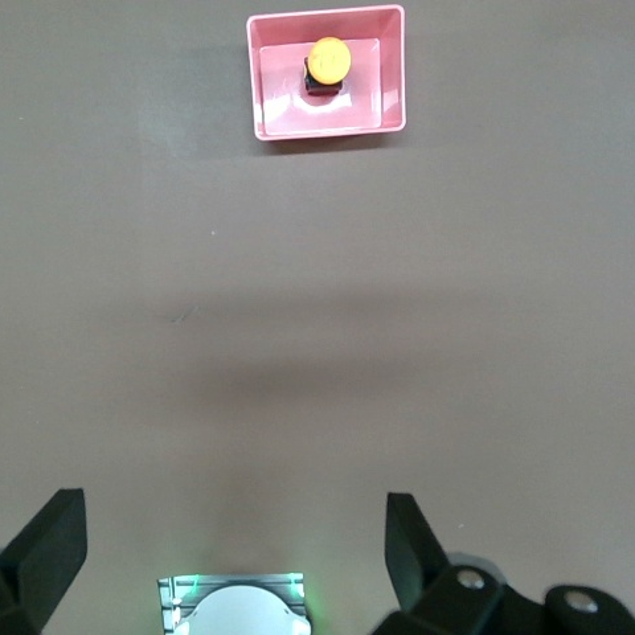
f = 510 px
Operator: The yellow button at pixel 328,62 sideways from the fingers: how far (cm)? Number only. Positive means right.
Robot: 6.3
Operator: the depth at the yellow button at pixel 328,62 (cm)? Number only.
Robot: 46.2
